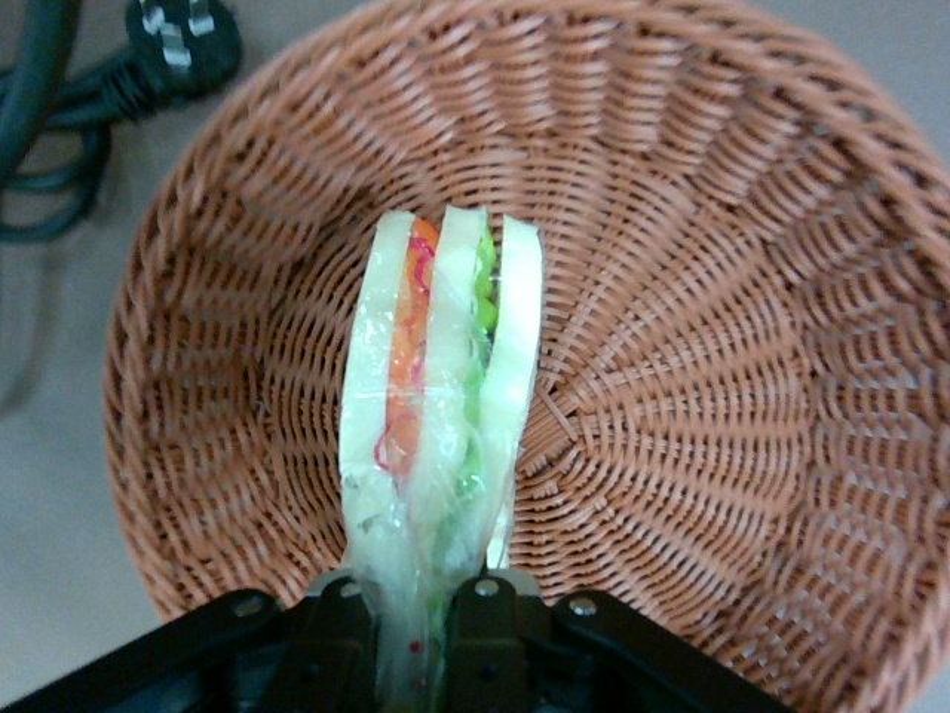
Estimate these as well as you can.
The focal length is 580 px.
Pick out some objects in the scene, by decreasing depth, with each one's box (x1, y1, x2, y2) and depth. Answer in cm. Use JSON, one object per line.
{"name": "brown wicker basket", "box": [105, 0, 950, 712], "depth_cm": 21.3}
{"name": "black power plug", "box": [0, 0, 242, 244], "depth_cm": 20.7}

